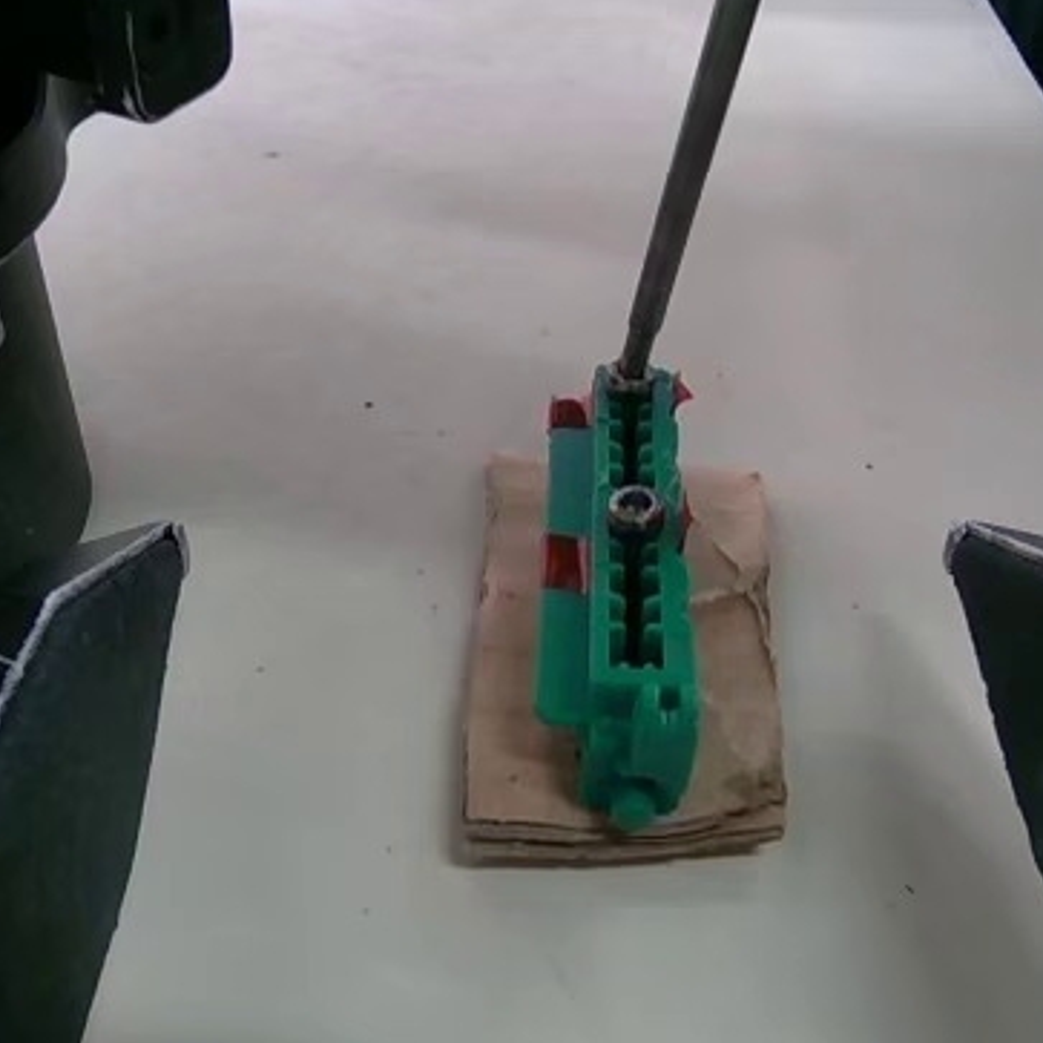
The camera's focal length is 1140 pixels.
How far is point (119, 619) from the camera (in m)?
0.087
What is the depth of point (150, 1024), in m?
0.080
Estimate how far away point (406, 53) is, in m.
0.210
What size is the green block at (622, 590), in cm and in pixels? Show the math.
Physical size ~ 4.1 cm
Opposite edges: (612, 822), (632, 394)
Apparent size = sqrt((632 - 612)**2 + (822 - 394)**2) = 428 px
